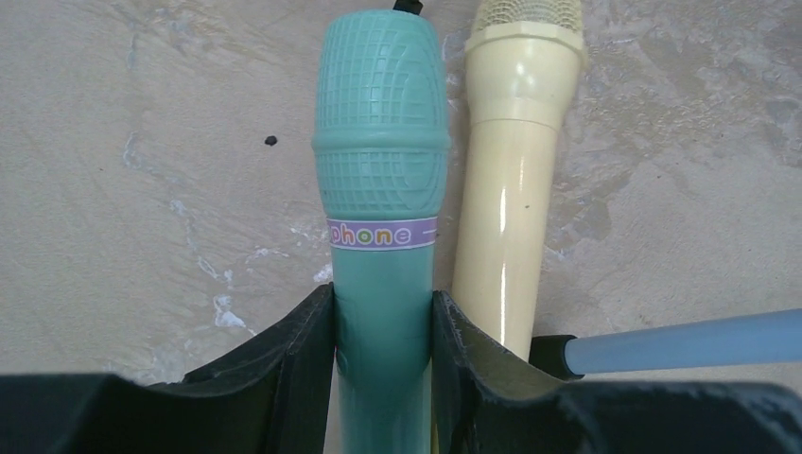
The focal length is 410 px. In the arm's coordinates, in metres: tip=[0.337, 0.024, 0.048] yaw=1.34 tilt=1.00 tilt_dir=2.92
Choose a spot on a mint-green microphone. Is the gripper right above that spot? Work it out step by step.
Mint-green microphone: pixel (379, 142)
Going straight down, the gripper lands at: (386, 296)
Gap right in the picture ≈ 0.000 m
Gap up in the picture ≈ 0.041 m
Picture right, in the arm's axes = (cos(yaw), sin(yaw)) = (cos(1.34), sin(1.34)) = (0.229, 0.973)
Picture up, in the arm's axes = (-sin(yaw), cos(yaw)) = (-0.973, 0.229)
Move = gap right × picture right + gap up × picture up = 0.000 × (0.229, 0.973) + 0.041 × (-0.973, 0.229) = (-0.040, 0.009) m
Goal = tip + move = (0.337, 0.024) + (-0.040, 0.009) = (0.297, 0.033) m
Distance to move = √((-0.040)² + 0.009²) = 0.041 m
Lined up (within 0.02 m)? 0.041 ≥ 0.02, so no
